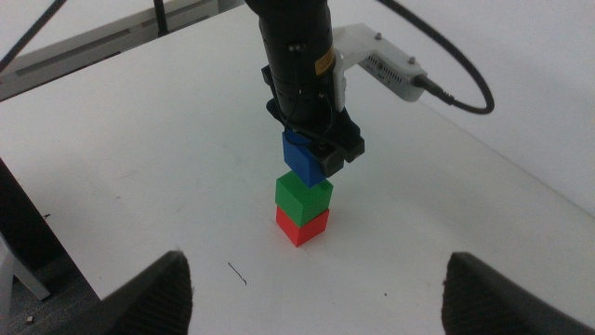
What's the approach-axis offset to the green cube from the fingertips?
Options: 34 centimeters | 24 centimeters | 49 centimeters | 69 centimeters
34 centimeters
